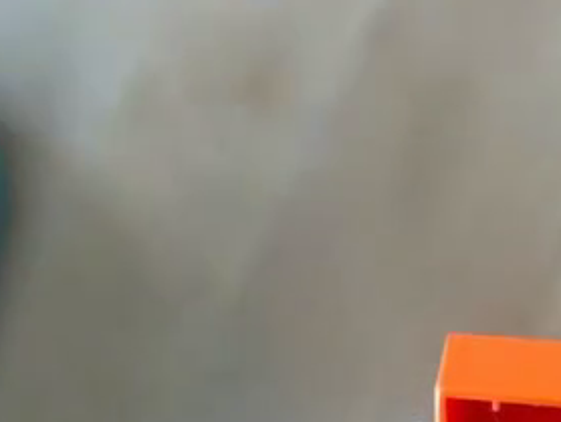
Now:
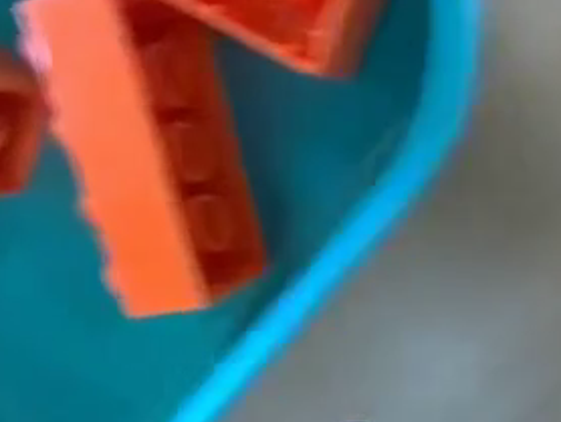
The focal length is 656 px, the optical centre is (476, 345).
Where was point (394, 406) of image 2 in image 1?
out of view
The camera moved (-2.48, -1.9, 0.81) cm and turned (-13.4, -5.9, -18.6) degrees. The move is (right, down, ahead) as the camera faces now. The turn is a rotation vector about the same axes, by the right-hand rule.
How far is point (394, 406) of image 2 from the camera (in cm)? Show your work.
Same point in image 1: out of view, so can't triangulate
Depth by eye ≈ 18.5 cm
